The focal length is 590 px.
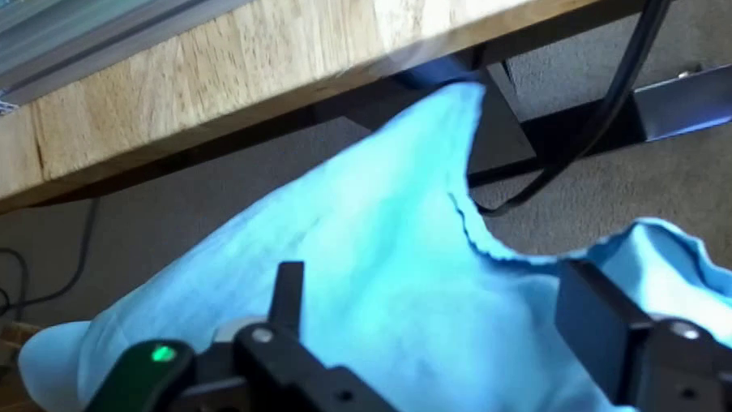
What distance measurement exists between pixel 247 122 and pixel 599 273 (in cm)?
24.1

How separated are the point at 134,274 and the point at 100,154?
3.255ft

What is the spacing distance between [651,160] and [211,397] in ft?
3.301

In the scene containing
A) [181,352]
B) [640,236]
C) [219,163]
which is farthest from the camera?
[219,163]

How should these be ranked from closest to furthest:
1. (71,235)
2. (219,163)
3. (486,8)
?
(486,8) → (219,163) → (71,235)

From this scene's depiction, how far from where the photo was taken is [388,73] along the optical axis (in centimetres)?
31.4

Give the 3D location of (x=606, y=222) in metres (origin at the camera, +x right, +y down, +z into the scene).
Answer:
(0.393, 0.028, 1.004)

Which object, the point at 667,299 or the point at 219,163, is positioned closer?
the point at 667,299

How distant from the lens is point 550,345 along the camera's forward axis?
0.208 m

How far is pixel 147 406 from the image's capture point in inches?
3.70

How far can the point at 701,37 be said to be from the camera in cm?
96.6

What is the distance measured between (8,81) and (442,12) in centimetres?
25.4

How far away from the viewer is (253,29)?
315mm

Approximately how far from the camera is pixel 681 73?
0.973 meters

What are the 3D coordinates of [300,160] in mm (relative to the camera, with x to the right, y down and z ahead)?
(-126, -87, 1127)

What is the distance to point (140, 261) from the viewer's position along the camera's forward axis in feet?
4.123

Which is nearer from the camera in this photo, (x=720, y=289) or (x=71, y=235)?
(x=720, y=289)

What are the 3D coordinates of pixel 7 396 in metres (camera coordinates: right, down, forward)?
(-0.407, 0.217, 0.647)

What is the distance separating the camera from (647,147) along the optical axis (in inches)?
38.91

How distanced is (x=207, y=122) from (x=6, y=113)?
0.156m

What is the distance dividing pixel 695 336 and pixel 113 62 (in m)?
0.328

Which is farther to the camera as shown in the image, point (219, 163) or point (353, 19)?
point (219, 163)

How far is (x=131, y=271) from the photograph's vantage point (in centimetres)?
126.3
